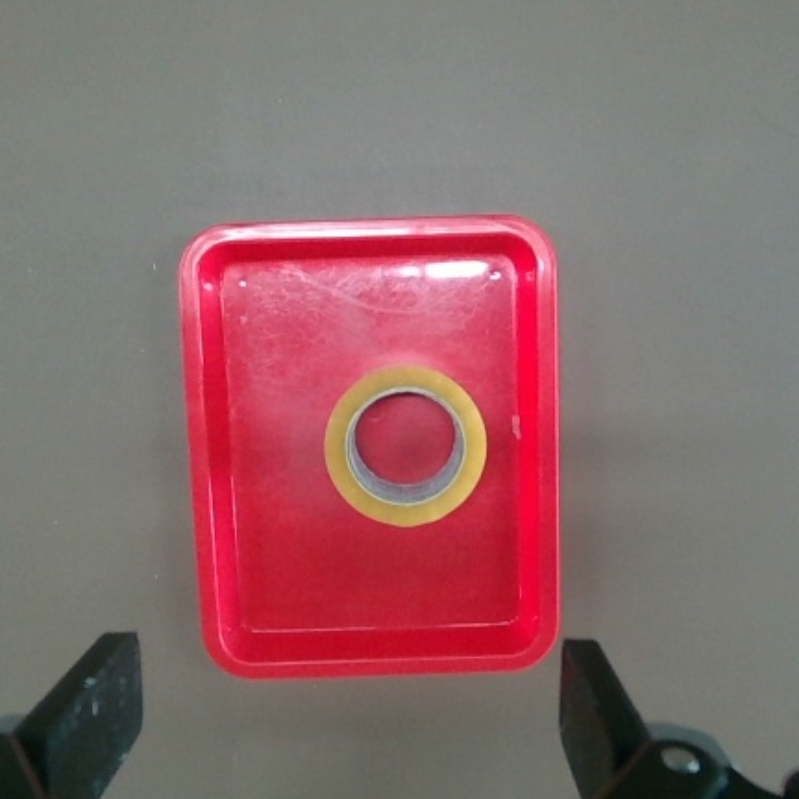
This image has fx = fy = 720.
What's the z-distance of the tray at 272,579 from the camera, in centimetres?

55.7 centimetres.

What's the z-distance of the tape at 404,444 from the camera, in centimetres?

54.7 centimetres.

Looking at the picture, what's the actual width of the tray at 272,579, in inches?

10.5 inches.

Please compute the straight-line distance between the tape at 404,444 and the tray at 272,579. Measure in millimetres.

148 millimetres.

